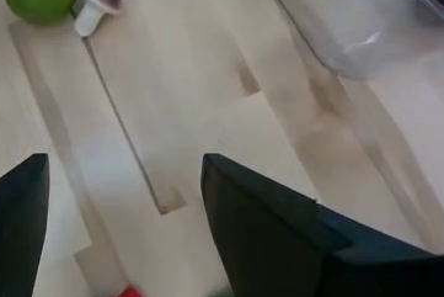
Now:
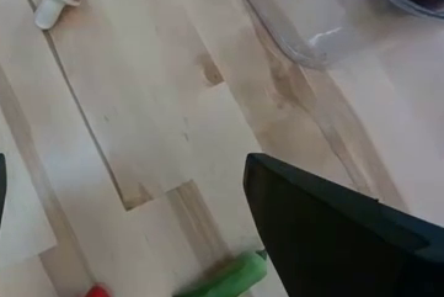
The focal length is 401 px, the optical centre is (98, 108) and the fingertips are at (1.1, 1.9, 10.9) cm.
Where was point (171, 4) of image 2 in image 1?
[209, 13]
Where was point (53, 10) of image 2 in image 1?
[93, 18]
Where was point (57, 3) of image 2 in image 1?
[97, 11]
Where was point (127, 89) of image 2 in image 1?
[163, 95]
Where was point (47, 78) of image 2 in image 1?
[85, 84]
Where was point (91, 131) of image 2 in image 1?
[127, 136]
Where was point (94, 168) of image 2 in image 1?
[129, 171]
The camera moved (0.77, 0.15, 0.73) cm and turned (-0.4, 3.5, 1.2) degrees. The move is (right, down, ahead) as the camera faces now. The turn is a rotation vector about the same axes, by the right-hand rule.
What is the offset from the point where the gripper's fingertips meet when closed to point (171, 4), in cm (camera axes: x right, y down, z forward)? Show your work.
Match in image 1: (209, 13)
Lens distortion: small
Corrected for the turn = (209, 13) rotated by (0.4, -3.5, -1.2) degrees = (181, 9)
Disparity in x = 181 - 171 = 10 px
Pixels from centre = 181 - 98 = 83 px
Depth = (focal length * move right - pixels from centre * move ahead) / disparity = (401 * 0.77 - 83 * 0.73) / 10 = (308.77 - 60.59) / 10 = 248.18 / 10 = 24.8 cm
Right of the camera = (x - centre x) * depth / focal length = (171 - 98) * 24.8 / 401 = 4.5 cm
Down from the camera = (y - centre y) * depth / focal length = (4 - 108) * 24.8 / 401 = -6.4 cm
From the fingertips = (right, down, depth) - fingertips = (4.5, -6.4, 24.8) - (1.1, 1.9, 10.9) = (3.4, -8.3, 13.9) cm
If I closed now, would that point be between the fingertips? no
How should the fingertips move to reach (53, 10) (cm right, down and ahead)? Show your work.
Match in image 1: (93, 18)
Lens distortion: small
Corrected for the turn = (93, 18) rotated by (0.4, -3.5, -1.2) degrees = (67, 15)
Disparity in x = 67 - 53 = 14 px
Pixels from centre = 67 - 98 = -31 px
Depth = (focal length * move right - pixels from centre * move ahead) / disparity = (401 * 0.77 - (-31) * 0.73) / 14 = (308.77 - (-22.63)) / 14 = 331.4 / 14 = 23.7 cm
Right of the camera = (x - centre x) * depth / focal length = (53 - 98) * 23.7 / 401 = -2.7 cm
Down from the camera = (y - centre y) * depth / focal length = (10 - 108) * 23.7 / 401 = -5.8 cm
From the fingertips = (right, down, depth) - fingertips = (-2.7, -5.8, 23.7) - (1.1, 1.9, 10.9) = (-3.8, -7.7, 12.8) cm
If I closed now, would that point be between the fingertips? no
